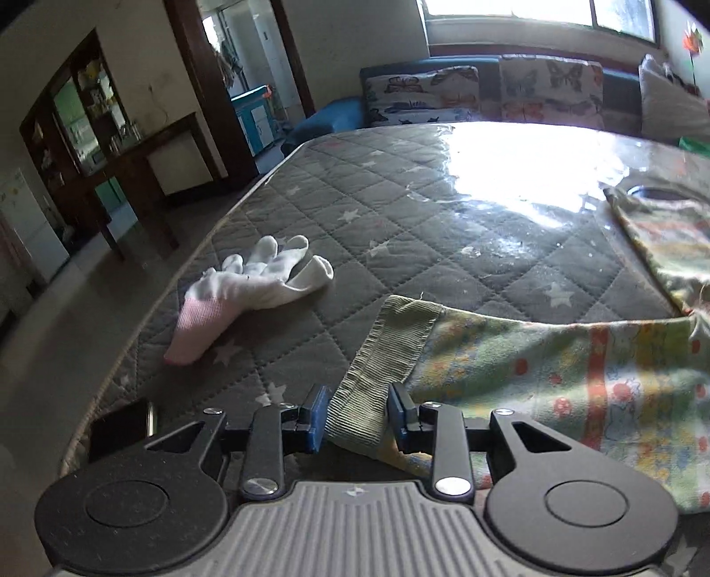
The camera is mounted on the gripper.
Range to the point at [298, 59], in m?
1.60 metres or so.

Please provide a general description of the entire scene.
A black two-fingered gripper is positioned before a table with a grey, quilted-looking cover patterned with stars. A white and pink glove, a multicoloured cloth and a dark rectangular object lie on the table. A blue sofa with cushions, a window and a doorway are visible in the background.

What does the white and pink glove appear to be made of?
The glove appears to be made of knitted fabric.

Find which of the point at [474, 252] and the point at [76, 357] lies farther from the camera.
The point at [76, 357], I'd say.

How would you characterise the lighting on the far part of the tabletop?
Bright, with strong glare.

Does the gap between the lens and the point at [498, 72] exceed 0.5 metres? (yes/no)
yes

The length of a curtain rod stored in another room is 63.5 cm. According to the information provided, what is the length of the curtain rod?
The curtain rod is 63.5 cm long.

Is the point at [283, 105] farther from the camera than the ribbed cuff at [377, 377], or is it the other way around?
That's the point at [283, 105].

